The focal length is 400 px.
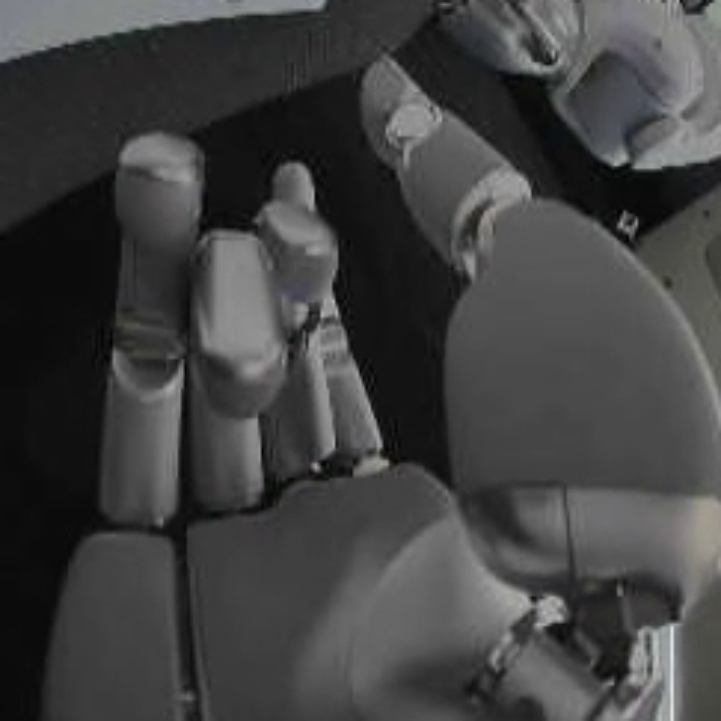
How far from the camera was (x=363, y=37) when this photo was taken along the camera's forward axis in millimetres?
490

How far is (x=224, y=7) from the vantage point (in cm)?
20.8

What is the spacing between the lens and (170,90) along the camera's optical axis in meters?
0.255

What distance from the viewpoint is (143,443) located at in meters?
0.088

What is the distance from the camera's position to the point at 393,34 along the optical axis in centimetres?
57.1

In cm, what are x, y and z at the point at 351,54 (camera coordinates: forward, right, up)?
(51.9, -1.7, 36.3)

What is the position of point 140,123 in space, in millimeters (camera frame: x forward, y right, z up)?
(256, -173, 136)

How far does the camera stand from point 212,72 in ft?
0.924

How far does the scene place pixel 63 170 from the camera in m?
0.219

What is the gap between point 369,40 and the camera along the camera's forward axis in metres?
0.524

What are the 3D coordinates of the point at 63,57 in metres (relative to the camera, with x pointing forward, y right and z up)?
(0.146, -0.157, 0.112)

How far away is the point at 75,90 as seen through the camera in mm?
172
